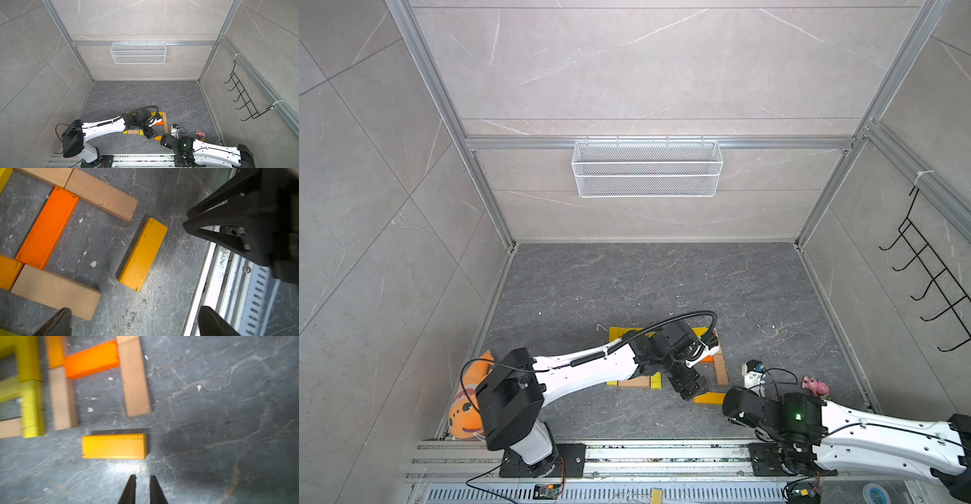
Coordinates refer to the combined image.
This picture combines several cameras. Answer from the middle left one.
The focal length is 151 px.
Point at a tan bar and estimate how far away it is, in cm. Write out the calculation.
Location: (56, 290)
Endpoints: (17, 278), (96, 306)
Span in pixels = √((96 − 17)² + (306 − 278)²) = 84 px
Physical span ≈ 8.9 cm
Distance from the camera = focal length × physical span / span in pixels = 151 × 8.9 / 84 = 16.0 cm
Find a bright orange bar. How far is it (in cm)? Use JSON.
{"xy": [47, 227], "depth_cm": 17.3}
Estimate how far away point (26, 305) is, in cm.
17.0
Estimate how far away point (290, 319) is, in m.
0.256
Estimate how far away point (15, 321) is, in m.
0.166
